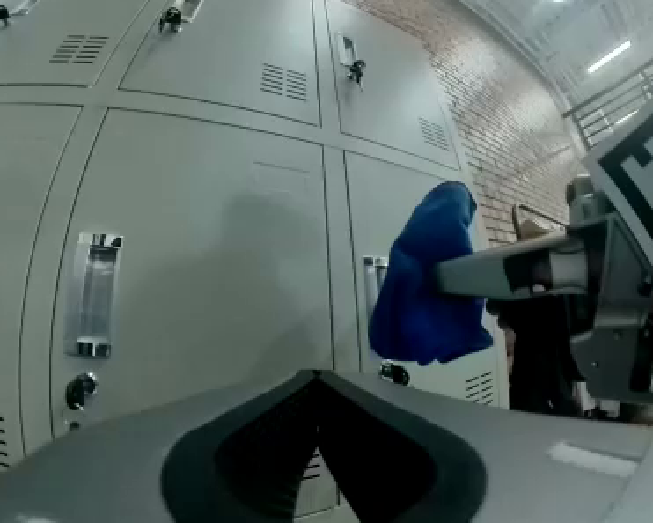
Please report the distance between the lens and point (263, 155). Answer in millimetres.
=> 287 millimetres or so.
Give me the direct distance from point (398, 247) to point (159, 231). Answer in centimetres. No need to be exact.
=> Somewhere around 21 centimetres.
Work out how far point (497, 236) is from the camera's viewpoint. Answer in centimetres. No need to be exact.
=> Its depth is about 167 centimetres.
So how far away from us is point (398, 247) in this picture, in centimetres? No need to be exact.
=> 19 centimetres.
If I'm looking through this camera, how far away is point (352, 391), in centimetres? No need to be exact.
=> About 9 centimetres from the camera.
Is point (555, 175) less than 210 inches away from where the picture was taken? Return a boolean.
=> True
